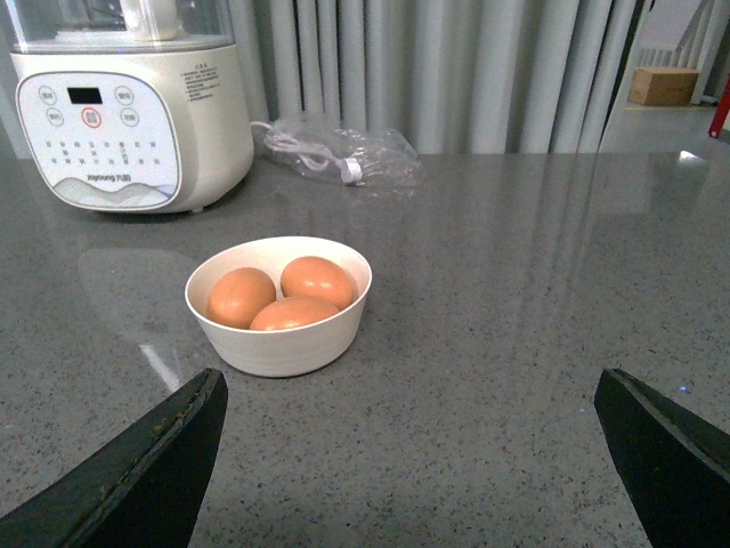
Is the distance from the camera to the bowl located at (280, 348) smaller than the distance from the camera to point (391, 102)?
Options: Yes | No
Yes
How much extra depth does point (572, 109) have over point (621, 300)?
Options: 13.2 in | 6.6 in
13.2 in
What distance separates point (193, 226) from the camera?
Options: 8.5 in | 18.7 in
18.7 in
